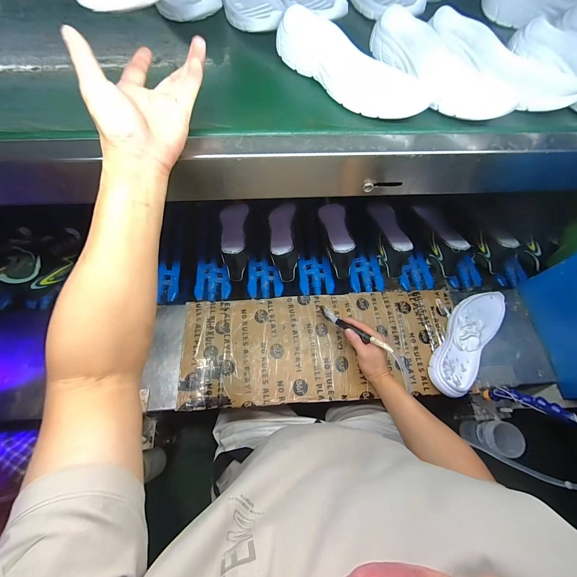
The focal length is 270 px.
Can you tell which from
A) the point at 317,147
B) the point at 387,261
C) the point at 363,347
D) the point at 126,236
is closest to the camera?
the point at 126,236

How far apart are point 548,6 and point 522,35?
16.1 centimetres

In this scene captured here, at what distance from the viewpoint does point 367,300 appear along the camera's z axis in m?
0.691

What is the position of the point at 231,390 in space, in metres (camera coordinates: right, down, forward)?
(-0.124, 0.222, 0.586)

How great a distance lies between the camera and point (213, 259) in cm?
76.3

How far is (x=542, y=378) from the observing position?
2.146 feet

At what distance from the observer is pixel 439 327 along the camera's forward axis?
2.207ft

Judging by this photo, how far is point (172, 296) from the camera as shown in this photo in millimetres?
715

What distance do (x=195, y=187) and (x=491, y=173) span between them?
621 mm

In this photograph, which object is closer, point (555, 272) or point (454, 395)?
point (454, 395)

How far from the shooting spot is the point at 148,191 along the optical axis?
0.297 metres

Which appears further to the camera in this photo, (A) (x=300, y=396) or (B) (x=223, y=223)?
(B) (x=223, y=223)

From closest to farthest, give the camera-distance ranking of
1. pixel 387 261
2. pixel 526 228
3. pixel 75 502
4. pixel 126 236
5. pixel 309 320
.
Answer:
pixel 75 502
pixel 126 236
pixel 309 320
pixel 387 261
pixel 526 228

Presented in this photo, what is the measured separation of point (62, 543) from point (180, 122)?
1.243ft

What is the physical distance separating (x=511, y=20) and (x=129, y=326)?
89.1 cm

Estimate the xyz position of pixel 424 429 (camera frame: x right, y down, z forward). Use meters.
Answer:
(0.239, 0.248, 0.474)

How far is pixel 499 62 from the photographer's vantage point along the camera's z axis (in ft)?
1.422

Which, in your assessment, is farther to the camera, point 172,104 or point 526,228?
point 526,228

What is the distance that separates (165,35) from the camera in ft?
1.564

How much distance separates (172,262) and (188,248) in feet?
0.199

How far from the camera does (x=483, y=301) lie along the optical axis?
0.690m

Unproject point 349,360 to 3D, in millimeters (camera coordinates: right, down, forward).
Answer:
(141, 166, 624)

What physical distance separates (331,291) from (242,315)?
0.252m
